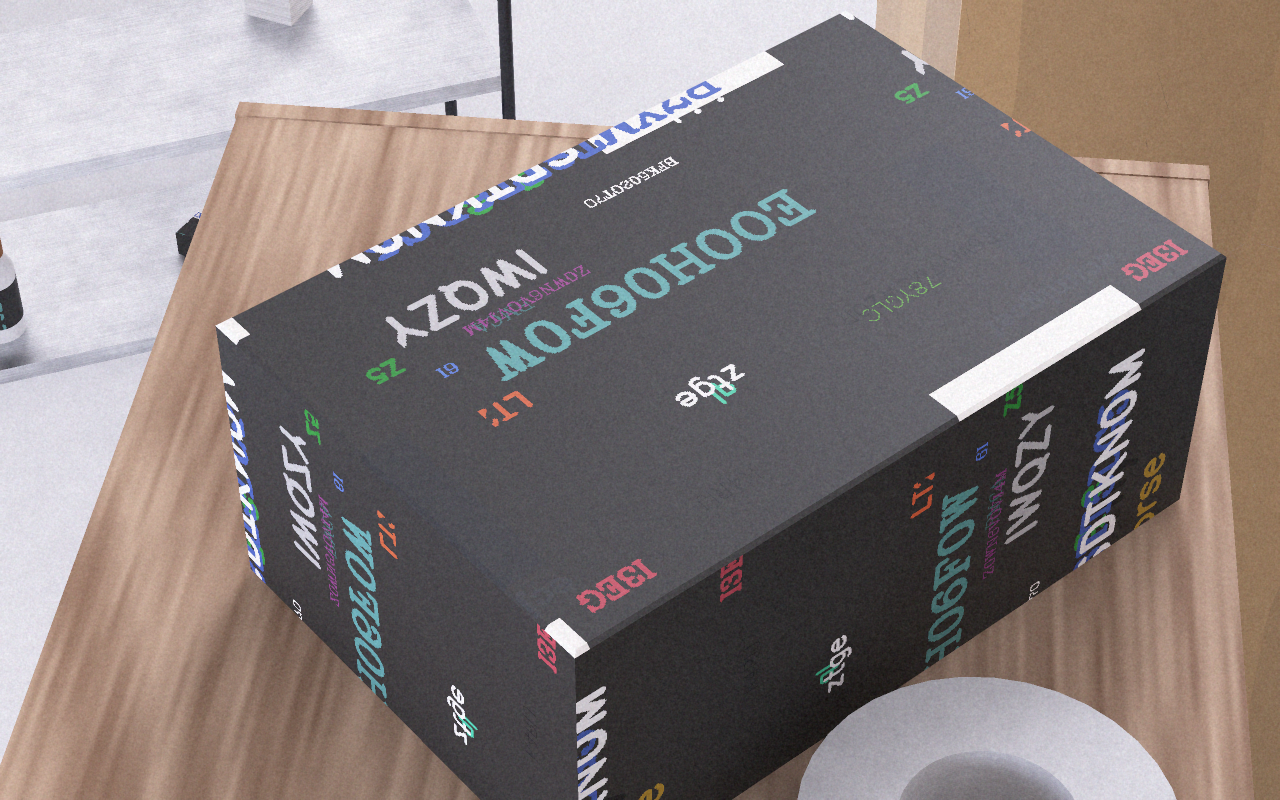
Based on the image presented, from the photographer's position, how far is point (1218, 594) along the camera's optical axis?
0.520 metres

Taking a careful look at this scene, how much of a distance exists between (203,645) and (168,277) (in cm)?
190.4

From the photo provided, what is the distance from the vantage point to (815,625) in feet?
1.533

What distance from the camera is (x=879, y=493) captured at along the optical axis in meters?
0.457

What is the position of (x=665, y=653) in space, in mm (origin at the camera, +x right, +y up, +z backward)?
(4, -42, -439)

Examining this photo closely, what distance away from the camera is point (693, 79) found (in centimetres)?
262.2

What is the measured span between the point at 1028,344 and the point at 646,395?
0.070m

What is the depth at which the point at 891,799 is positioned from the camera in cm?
45.9

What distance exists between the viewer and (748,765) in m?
0.479

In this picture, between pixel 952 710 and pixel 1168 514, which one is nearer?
pixel 952 710

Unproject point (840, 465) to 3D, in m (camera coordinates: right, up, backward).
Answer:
(0.034, -0.011, -0.453)

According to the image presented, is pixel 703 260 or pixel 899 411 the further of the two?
pixel 703 260

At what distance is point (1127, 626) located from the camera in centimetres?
51.4

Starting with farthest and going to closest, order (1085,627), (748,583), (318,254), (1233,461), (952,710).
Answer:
(1233,461) → (318,254) → (1085,627) → (952,710) → (748,583)

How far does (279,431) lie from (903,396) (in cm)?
11.2

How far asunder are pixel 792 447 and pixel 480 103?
216.5cm

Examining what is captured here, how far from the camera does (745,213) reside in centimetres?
50.3
